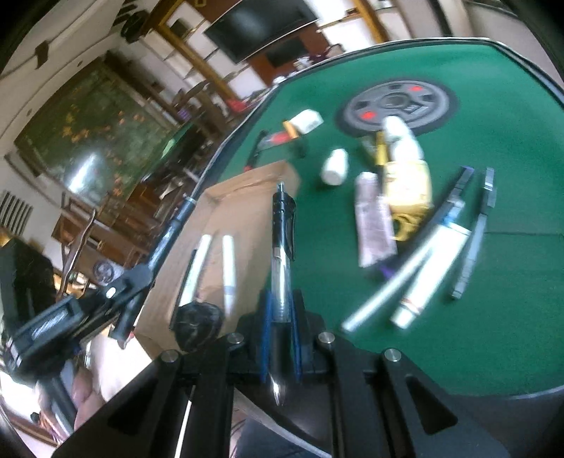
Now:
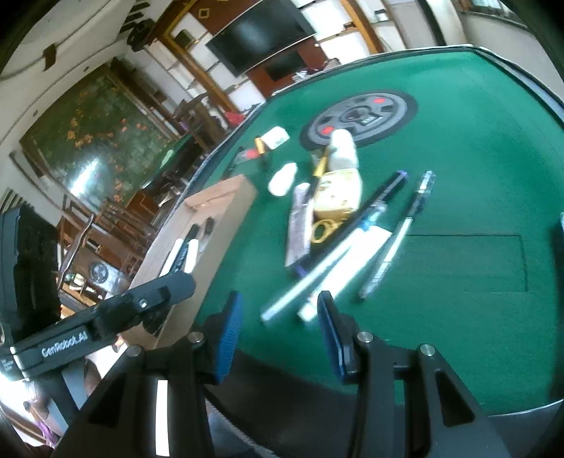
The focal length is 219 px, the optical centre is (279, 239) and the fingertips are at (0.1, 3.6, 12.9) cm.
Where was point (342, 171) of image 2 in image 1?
[409, 162]
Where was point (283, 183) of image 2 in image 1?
[337, 171]
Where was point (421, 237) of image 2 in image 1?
[494, 234]
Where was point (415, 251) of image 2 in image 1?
[491, 248]
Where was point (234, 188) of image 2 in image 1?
[271, 176]
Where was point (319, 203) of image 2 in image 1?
[392, 196]
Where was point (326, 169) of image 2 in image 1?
[389, 159]
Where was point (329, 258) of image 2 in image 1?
[417, 257]
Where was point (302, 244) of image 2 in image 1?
[385, 241]
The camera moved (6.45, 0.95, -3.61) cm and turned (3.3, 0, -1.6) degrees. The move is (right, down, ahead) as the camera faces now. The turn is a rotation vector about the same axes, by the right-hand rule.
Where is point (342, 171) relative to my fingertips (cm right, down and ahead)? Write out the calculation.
Same point in image 1: (409, 162)
Lens distortion: too large to triangulate
Estimated depth ≈ 22.1 cm
Right of the camera ≈ 6.8 cm
Down from the camera ≈ -7.3 cm
Offset = (right, down, depth) − fingertips = (6.8, -7.3, 22.1) − (0.1, 3.6, 12.9) = (6.7, -10.9, 9.2) cm
If I closed now, would that point be between the fingertips? no
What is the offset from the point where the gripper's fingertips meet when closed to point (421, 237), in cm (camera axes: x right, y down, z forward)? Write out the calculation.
Same point in image 1: (494, 234)
Lens distortion: too large to triangulate
Estimated depth ≈ 14.9 cm
Right of the camera ≈ 11.4 cm
Down from the camera ≈ -0.2 cm
Offset = (right, down, depth) − fingertips = (11.4, -0.2, 14.9) − (0.1, 3.6, 12.9) = (11.3, -3.8, 2.0) cm
If I closed now, would that point be between the fingertips? no
